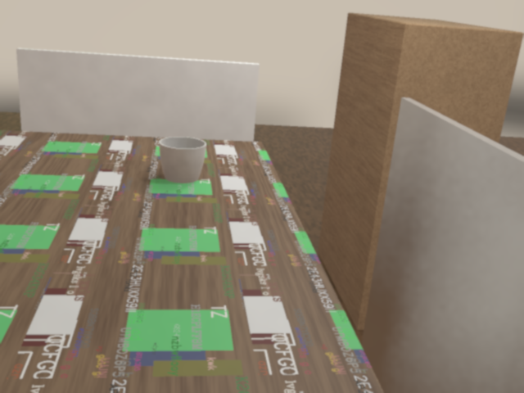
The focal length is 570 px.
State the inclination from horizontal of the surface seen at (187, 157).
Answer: about 85 deg
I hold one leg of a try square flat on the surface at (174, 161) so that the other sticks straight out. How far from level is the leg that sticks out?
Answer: about 8 deg
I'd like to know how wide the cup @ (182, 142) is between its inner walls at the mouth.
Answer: about 3.1 in
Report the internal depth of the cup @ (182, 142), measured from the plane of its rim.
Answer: about 2.4 in
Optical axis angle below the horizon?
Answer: about 20 deg
